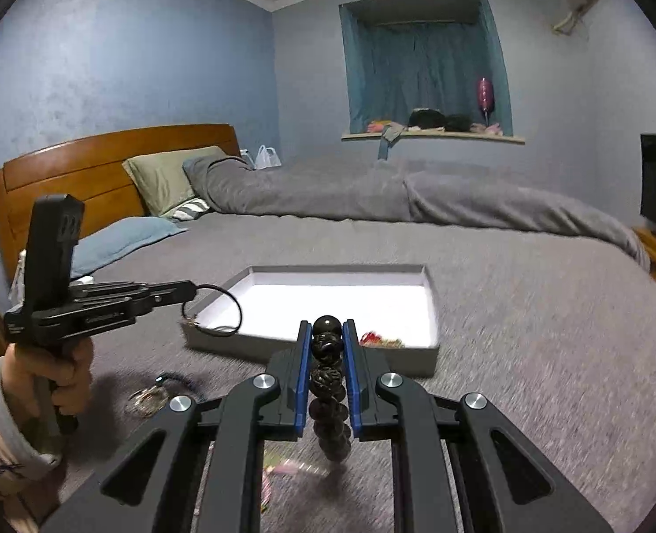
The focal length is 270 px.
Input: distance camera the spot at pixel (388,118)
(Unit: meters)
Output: 2.361m
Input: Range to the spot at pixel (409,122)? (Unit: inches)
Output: 85.2in
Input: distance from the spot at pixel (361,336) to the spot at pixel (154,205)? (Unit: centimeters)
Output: 128.6cm
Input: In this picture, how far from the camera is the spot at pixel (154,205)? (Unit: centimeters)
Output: 113.4cm
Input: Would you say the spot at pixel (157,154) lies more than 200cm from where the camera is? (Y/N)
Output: N
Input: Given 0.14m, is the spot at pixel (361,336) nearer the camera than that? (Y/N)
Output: N
